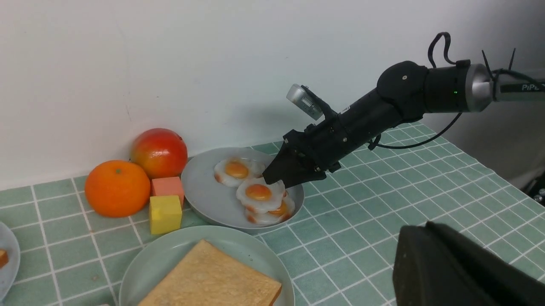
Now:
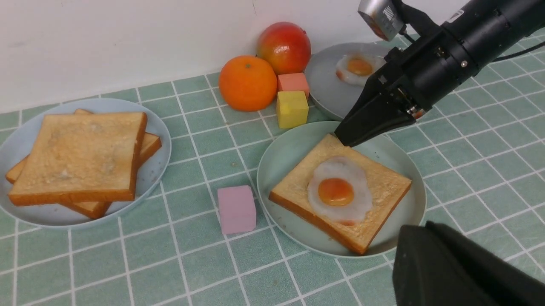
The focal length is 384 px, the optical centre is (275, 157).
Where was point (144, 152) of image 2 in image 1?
out of view
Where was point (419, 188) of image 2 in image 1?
[288, 290]
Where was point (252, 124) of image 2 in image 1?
[120, 231]
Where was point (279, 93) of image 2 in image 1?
[151, 198]
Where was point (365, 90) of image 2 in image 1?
moved
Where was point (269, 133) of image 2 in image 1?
[139, 240]
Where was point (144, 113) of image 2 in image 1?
out of view
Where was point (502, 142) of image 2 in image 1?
[361, 239]
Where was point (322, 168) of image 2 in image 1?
[193, 277]
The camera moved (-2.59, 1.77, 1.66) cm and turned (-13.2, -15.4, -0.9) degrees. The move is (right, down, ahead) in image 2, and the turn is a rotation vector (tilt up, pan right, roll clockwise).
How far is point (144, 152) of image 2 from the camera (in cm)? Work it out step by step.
Same point in image 1: out of view, so can't triangulate
Estimated depth ≈ 44.5 cm
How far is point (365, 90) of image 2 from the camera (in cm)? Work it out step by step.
Same point in image 1: it moved, so can't triangulate
Estimated depth ≈ 38.5 cm
